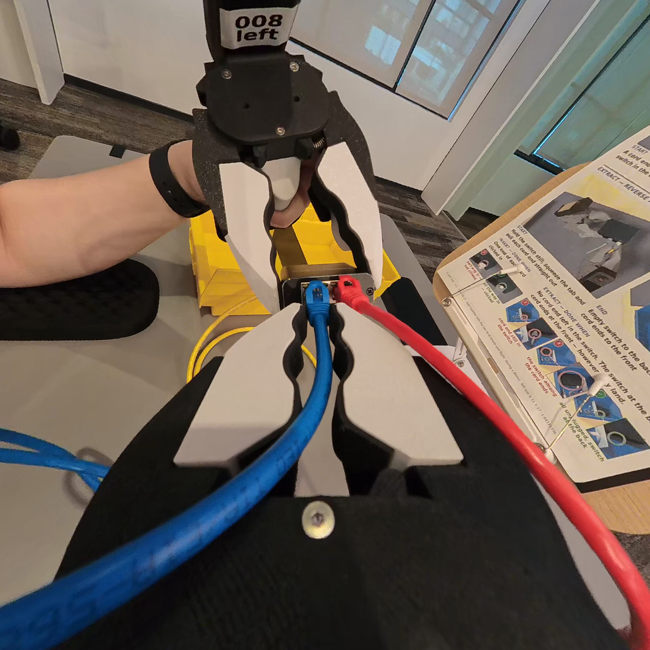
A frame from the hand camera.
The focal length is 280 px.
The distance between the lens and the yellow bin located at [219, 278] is 32.8 centimetres.
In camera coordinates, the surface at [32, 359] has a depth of 28.4 centimetres.
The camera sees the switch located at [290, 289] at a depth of 15.5 centimetres.
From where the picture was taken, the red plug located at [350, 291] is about 14.8 centimetres away.
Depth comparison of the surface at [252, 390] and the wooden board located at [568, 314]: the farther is the wooden board located at [568, 314].
